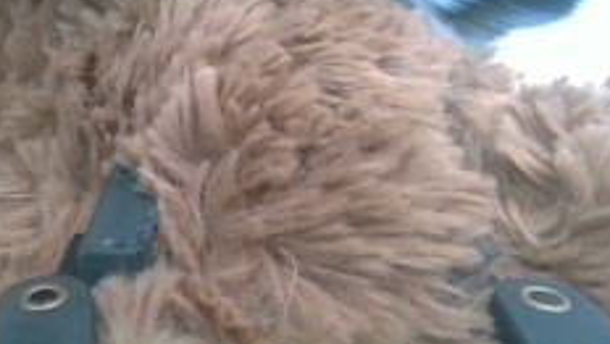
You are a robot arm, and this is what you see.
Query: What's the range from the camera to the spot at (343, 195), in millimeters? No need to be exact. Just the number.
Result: 80
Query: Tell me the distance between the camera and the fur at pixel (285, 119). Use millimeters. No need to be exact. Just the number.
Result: 83
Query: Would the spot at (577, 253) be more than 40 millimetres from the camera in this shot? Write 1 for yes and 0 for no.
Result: 1
